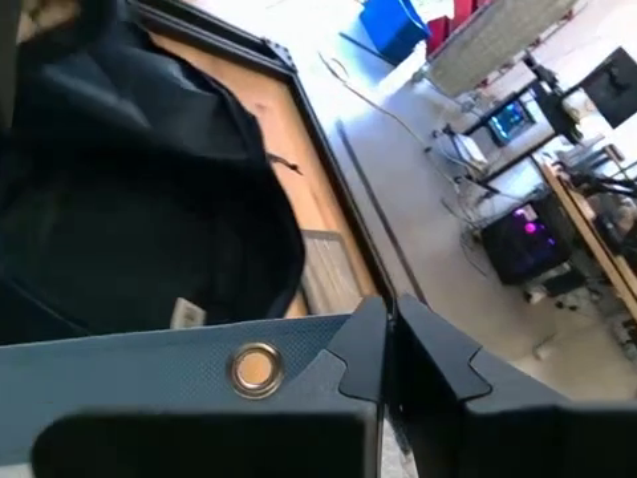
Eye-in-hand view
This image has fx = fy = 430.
the spot at column 520, row 159 distance to camera:
3.60 m
farther from camera (the spot at column 224, row 77 vs the spot at column 309, row 41):
The spot at column 309, row 41
camera range to the spot at column 104, row 136:
0.40 m
